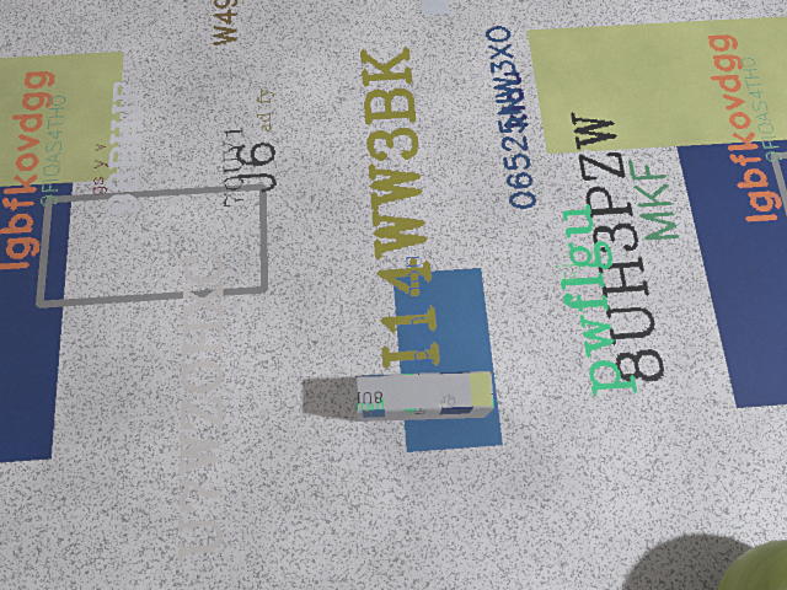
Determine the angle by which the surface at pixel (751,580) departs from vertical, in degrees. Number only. 20
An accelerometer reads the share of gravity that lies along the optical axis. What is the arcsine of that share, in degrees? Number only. 72
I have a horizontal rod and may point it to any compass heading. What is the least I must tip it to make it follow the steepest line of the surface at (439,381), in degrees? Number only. 0
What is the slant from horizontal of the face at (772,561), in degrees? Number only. 67
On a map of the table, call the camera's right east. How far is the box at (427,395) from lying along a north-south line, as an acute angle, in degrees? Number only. 86
